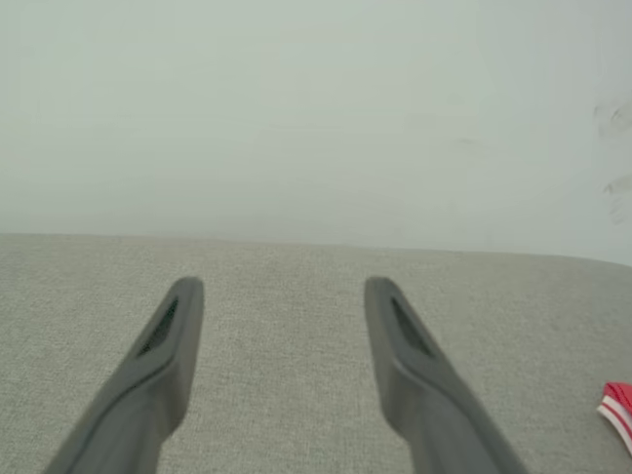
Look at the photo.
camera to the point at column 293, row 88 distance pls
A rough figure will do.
61 cm
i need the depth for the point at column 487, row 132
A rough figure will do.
62 cm
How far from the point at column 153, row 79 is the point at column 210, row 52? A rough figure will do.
9 cm
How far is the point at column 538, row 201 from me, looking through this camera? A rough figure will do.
66 cm
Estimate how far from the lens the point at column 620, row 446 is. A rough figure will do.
29 cm
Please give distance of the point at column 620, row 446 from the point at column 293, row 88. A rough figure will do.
50 cm
